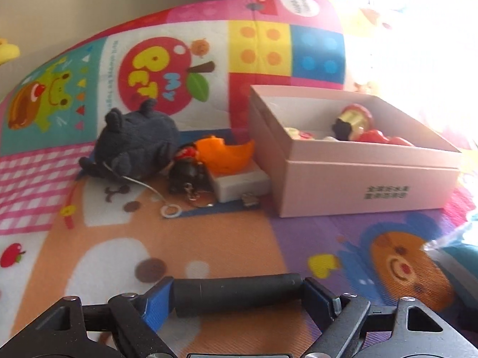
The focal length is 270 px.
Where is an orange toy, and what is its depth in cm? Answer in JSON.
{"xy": [222, 159], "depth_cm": 24.1}
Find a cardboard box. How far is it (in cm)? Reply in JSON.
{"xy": [315, 177], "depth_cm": 19.5}
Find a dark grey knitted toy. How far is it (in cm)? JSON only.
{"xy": [136, 143], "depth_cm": 22.2}
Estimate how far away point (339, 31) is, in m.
0.359
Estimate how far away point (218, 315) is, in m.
0.145
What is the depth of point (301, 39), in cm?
35.5
